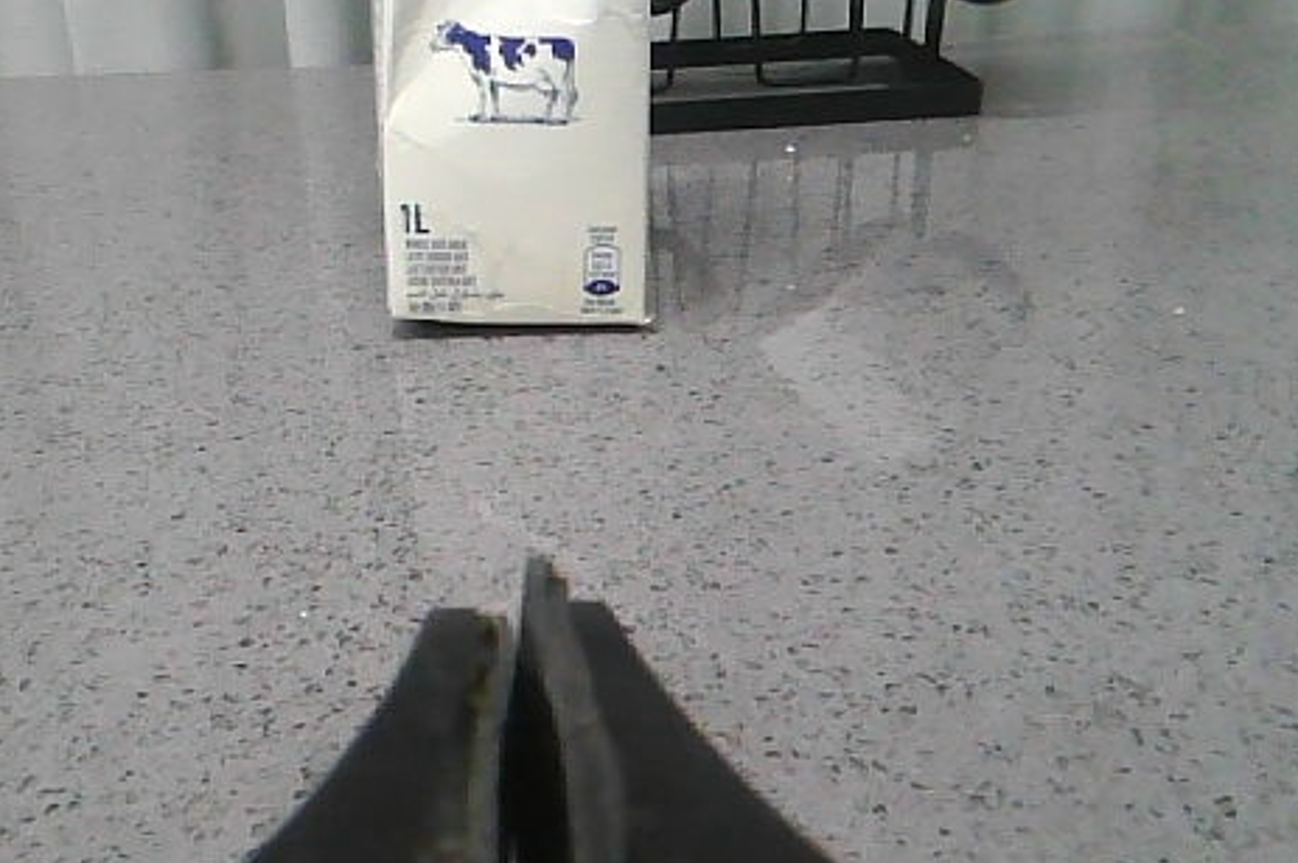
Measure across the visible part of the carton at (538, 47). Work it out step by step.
Real size ≈ 7.1 cm
Endpoints: (375, 46), (645, 49)
Size in pixels = √((645 − 375)² + (49 − 46)²) = 270 px
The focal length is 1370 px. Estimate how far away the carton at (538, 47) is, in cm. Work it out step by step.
Depth = focal length × real size ÷ size in pixels = 1370 × 7.1 ÷ 270 = 36.0 cm
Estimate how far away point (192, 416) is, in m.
0.357
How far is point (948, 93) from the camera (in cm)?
59.3
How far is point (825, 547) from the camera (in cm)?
28.5
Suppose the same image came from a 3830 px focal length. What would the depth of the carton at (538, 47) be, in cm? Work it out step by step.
Depth = focal length × real size ÷ size in pixels = 3830 × 7.1 ÷ 270 = 100.7 cm
